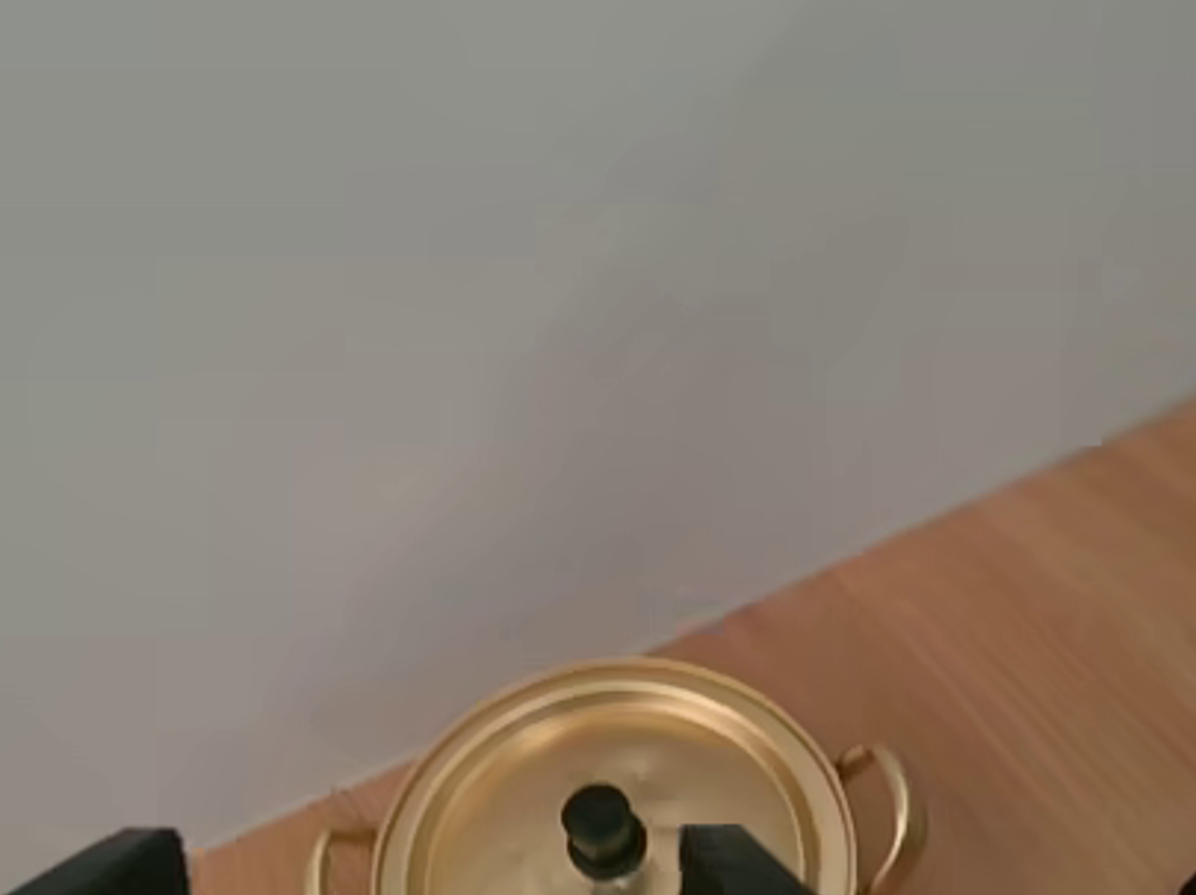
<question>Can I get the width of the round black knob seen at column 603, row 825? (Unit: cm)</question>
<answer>It's about 2.6 centimeters across.</answer>
